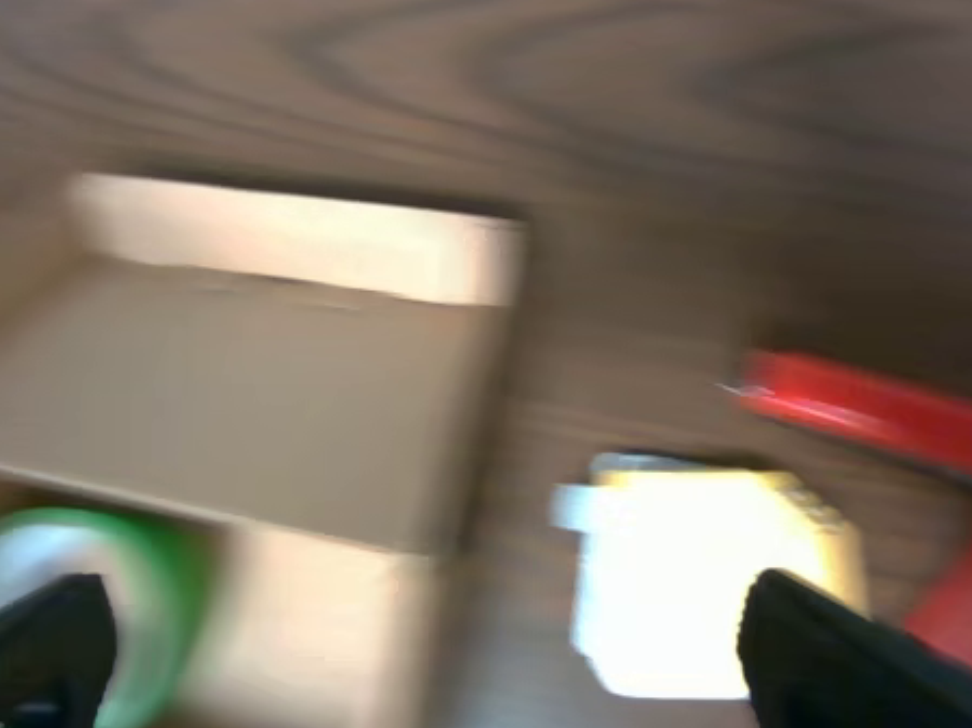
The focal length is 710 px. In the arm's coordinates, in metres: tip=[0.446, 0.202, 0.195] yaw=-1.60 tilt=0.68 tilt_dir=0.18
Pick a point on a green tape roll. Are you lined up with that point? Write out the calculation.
Green tape roll: pixel (42, 544)
Where the gripper would land if lowered straight down: (503, 564)
Gap right in the image ≈ -0.180 m
Gap up in the image ≈ 0.006 m
Image right, in the arm's axes = (cos(yaw), sin(yaw)) = (cos(-1.60), sin(-1.60)) = (-0.029, -1.000)
Image up, in the arm's axes = (-sin(yaw), cos(yaw)) = (1.000, -0.029)
Move = gap right × image right + gap up × image up = -0.180 × (-0.029, -1.000) + 0.006 × (1.000, -0.029) = (0.011, 0.180) m
Goal = tip + move = (0.446, 0.202) + (0.011, 0.180) = (0.457, 0.382) m
Length of the move = √(0.011² + 0.180²) = 0.180 m
Lined up (within 0.02 m)? 0.180 ≥ 0.02, so no
